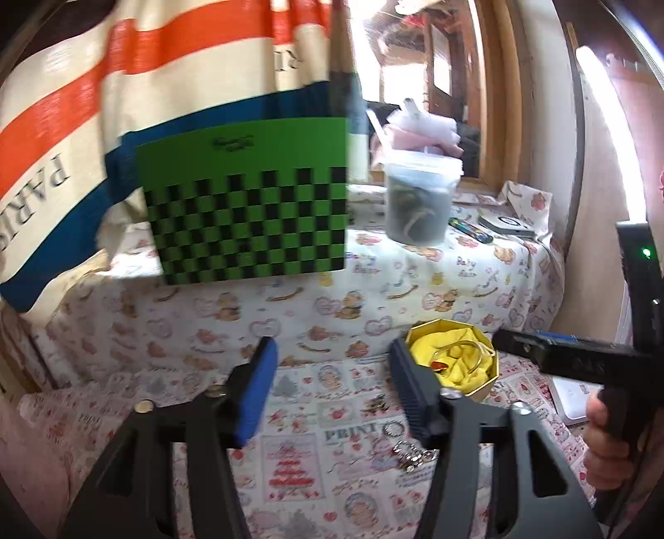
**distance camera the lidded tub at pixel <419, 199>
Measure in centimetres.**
I'd say 24.7 centimetres.

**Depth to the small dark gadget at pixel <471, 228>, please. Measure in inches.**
The depth is 12.3 inches.

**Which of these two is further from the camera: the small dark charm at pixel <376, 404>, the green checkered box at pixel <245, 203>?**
The small dark charm, it's more distant.

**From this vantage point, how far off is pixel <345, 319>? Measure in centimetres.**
It's 28.3 centimetres away.

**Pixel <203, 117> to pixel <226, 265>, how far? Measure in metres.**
About 0.181 metres.

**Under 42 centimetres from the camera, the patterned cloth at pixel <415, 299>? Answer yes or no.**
yes

